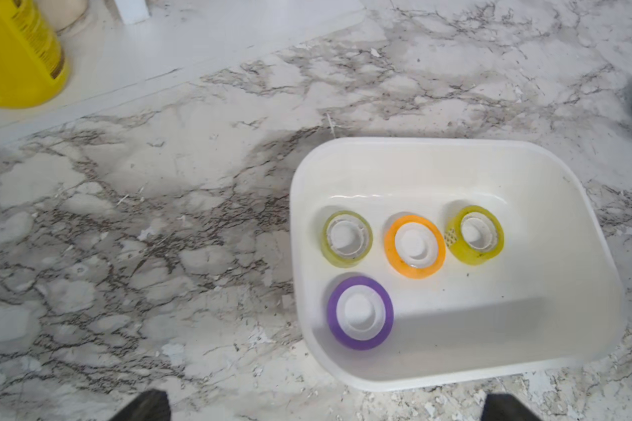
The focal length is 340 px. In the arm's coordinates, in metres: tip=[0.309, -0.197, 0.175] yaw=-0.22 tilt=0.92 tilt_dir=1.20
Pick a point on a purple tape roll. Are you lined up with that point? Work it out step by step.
Purple tape roll: at (358, 344)
Going straight down, the gripper lands at: (279, 394)
Gap right in the picture: about 0.057 m
Gap up in the picture: about 0.032 m
Picture right, in the arm's axes = (cos(yaw), sin(yaw)) = (cos(-0.22), sin(-0.22)) = (0.976, -0.218)
Picture up, in the arm's axes = (-sin(yaw), cos(yaw)) = (0.218, 0.976)
Move = gap right * picture right + gap up * picture up = 0.057 * (0.976, -0.218) + 0.032 * (0.218, 0.976) = (0.063, 0.019) m
Target = tip + move = (0.309, -0.197) + (0.063, 0.019) = (0.372, -0.178) m
Distance to move = sqrt(0.063^2 + 0.019^2) = 0.066 m
Lined up (within 0.02 m)? 0.066 >= 0.02, so no
